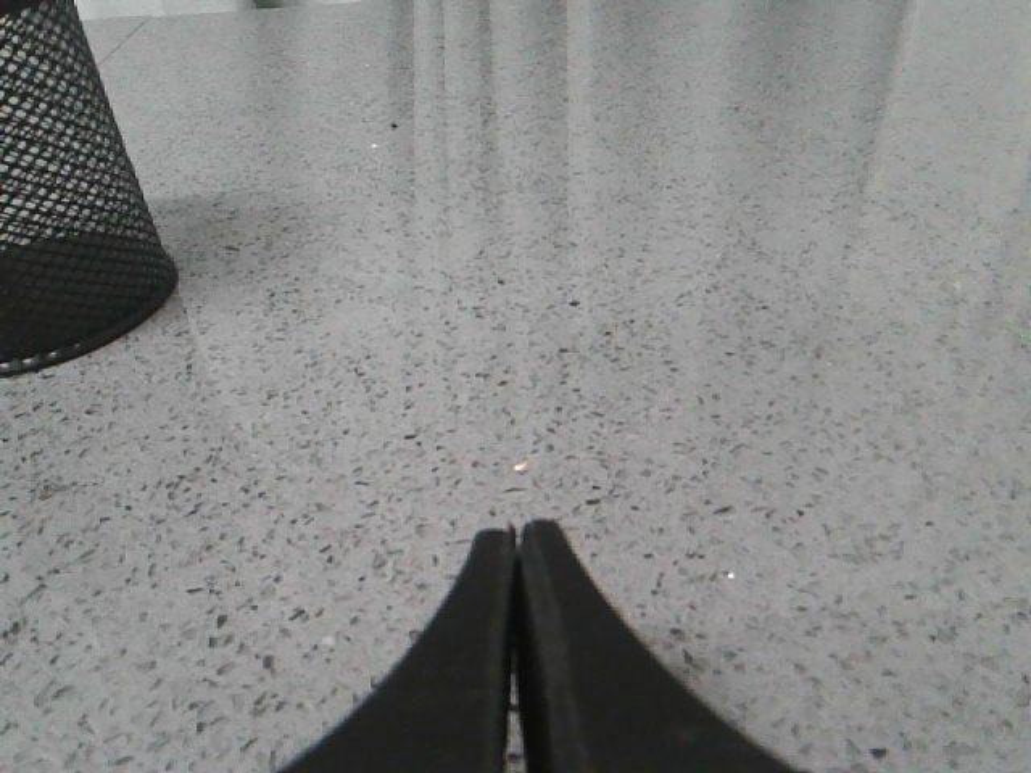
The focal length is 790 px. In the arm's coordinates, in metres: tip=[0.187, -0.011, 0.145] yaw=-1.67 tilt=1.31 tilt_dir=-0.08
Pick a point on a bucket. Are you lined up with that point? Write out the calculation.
Bucket: pixel (65, 211)
Going straight down, the gripper lands at: (545, 717)
Gap right in the picture: about -0.126 m
Gap up in the picture: about 0.134 m
Picture right, in the arm's axes = (cos(yaw), sin(yaw)) = (cos(-1.67), sin(-1.67)) = (-0.099, -0.995)
Picture up, in the arm's axes = (-sin(yaw), cos(yaw)) = (0.995, -0.099)
Move = gap right * picture right + gap up * picture up = -0.126 * (-0.099, -0.995) + 0.134 * (0.995, -0.099) = (0.146, 0.112) m
Target = tip + move = (0.187, -0.011) + (0.146, 0.112) = (0.333, 0.101) m
Length of the move = sqrt(0.146^2 + 0.112^2) = 0.184 m
Lined up (within 0.02 m)? 0.184 >= 0.02, so no
